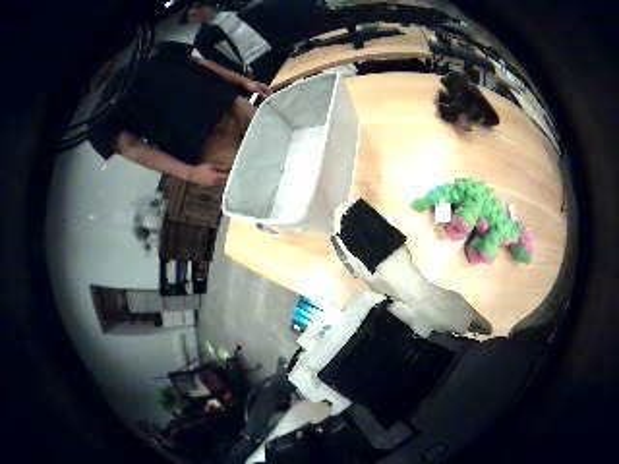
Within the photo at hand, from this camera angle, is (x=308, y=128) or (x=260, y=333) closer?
(x=308, y=128)

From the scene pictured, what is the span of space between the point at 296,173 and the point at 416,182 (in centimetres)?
30.8

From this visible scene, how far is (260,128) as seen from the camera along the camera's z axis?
0.341 meters

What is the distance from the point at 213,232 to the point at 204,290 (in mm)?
1076

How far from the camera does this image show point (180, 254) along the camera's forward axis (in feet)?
5.664

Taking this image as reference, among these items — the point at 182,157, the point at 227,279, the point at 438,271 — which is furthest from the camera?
the point at 227,279

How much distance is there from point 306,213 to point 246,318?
6.215ft

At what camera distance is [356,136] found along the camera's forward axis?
320 mm

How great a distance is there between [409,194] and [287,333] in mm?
1521

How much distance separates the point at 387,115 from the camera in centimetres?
29.7

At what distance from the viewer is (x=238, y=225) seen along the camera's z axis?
0.530m

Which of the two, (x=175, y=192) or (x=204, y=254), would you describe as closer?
(x=175, y=192)

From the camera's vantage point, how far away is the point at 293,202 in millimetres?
399

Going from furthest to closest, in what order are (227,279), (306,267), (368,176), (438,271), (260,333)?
1. (227,279)
2. (260,333)
3. (306,267)
4. (368,176)
5. (438,271)

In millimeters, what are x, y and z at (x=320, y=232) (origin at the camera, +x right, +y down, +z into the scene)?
(24, 9, 266)

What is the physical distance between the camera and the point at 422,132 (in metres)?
0.247

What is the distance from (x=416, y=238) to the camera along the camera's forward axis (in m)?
0.240

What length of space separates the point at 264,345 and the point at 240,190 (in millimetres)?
1773

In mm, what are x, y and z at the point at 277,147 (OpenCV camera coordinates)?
(-88, -244, 406)

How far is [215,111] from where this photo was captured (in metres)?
0.380

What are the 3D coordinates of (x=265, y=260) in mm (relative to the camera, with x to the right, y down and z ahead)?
(-122, 96, 428)

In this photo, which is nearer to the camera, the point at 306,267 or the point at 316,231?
the point at 316,231

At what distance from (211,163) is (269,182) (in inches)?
13.96
